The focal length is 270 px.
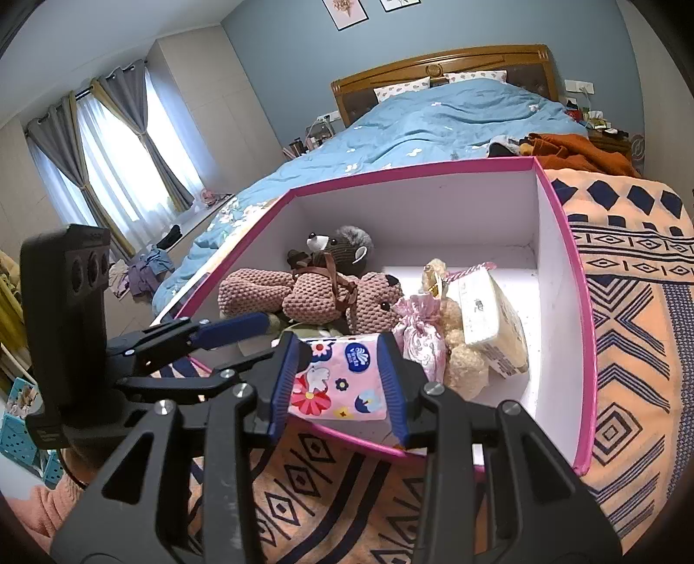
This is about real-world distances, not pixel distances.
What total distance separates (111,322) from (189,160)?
1.723m

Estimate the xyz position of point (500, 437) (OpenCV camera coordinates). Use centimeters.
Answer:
(4.6, 4.7, 5.4)

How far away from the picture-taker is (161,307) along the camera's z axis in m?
0.874

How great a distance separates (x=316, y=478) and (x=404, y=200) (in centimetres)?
27.5

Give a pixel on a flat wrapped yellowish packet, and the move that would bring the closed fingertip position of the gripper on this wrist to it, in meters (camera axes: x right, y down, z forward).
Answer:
(490,321), offset (0.086, -0.009, 0.002)

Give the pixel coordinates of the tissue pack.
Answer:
(338, 382)

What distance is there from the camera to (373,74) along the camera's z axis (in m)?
1.641

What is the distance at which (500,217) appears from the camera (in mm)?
229

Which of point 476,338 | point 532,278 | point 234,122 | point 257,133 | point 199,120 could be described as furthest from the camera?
point 257,133

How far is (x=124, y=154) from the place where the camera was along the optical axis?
65.97 inches

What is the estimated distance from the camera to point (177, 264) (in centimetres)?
195.0

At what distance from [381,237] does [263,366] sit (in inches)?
10.08

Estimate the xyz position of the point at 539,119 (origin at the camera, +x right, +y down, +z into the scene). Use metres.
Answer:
(0.936, -0.702, 0.805)

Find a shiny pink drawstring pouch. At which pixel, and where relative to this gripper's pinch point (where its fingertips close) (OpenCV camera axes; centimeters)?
[423,339], offset (5.1, 0.4, 2.2)

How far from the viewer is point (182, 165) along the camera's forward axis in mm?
2206

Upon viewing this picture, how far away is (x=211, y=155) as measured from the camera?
211.9 centimetres

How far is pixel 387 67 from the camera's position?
1.557 metres

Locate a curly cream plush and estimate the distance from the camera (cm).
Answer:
[464, 360], 13.3 cm

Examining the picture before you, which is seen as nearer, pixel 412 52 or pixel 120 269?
pixel 412 52

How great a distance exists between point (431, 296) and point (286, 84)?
273.8 centimetres

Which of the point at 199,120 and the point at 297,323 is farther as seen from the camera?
the point at 199,120
